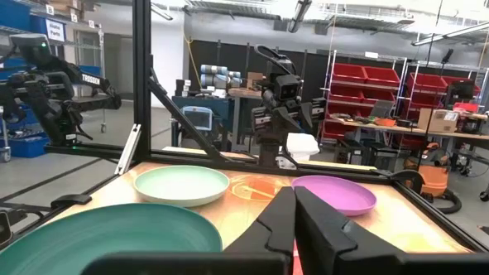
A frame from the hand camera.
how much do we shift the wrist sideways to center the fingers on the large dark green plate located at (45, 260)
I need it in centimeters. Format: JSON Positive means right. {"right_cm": -29}
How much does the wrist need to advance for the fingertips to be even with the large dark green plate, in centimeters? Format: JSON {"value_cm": 17}
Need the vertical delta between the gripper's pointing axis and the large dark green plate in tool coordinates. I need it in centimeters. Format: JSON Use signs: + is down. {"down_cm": 19}
